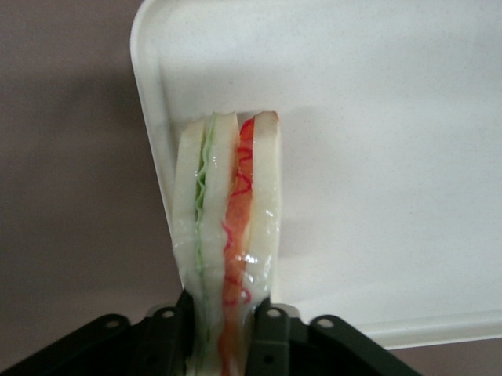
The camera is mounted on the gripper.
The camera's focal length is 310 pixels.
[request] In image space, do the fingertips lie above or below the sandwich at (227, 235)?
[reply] The fingertips appear below the sandwich at (227, 235) in the photo.
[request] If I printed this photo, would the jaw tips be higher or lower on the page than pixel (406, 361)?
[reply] The jaw tips are higher in the photo.
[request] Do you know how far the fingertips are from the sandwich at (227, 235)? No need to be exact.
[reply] Measured from the fingertips, the sandwich at (227, 235) is 2 inches away.
